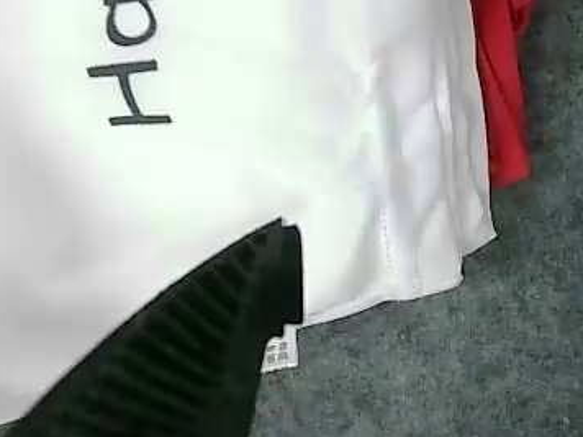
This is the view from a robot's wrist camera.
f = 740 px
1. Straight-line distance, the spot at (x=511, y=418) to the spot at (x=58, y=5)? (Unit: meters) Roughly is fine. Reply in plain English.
The distance from the spot at (x=511, y=418) to the spot at (x=58, y=5) is 0.18 meters.
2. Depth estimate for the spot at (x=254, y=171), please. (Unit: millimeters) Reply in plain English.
The spot at (x=254, y=171) is at a depth of 185 millimeters.
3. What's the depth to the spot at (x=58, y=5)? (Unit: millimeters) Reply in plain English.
The range from the camera to the spot at (x=58, y=5) is 184 millimeters.
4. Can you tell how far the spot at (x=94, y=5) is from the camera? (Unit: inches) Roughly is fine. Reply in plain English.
Relative to the camera, the spot at (x=94, y=5) sits at a depth of 7 inches.
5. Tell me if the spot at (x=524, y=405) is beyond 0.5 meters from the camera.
No
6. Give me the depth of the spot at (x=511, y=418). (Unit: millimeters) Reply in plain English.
From the viewpoint of this photo, the spot at (x=511, y=418) is 244 millimeters away.
